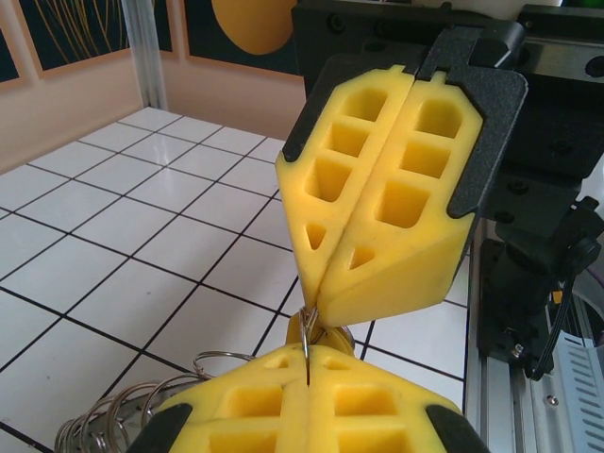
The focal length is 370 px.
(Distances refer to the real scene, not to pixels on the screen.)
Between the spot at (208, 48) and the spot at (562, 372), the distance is 795 mm.
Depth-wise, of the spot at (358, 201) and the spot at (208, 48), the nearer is the spot at (358, 201).
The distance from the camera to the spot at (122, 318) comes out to 388 mm.
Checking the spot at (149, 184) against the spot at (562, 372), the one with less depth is the spot at (562, 372).
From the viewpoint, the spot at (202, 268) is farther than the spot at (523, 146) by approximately 334 mm.
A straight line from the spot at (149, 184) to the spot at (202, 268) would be 214 mm long.
